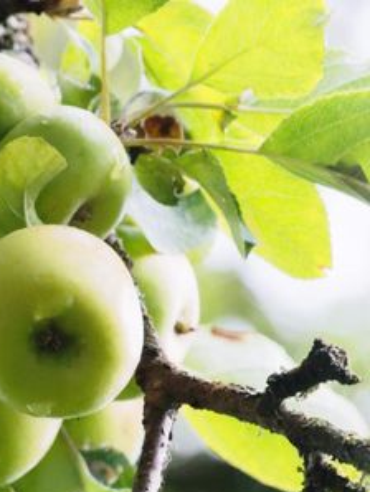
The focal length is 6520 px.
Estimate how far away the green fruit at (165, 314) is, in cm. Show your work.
Edges: (151, 253), (139, 395)
Real size: about 4.7 cm
Apparent size = sqrt((151 - 139)^2 + (395 - 253)^2) = 143 px
Depth = focal length * real size / apparent size = 6520 * 4.7 / 143 = 214.3 cm
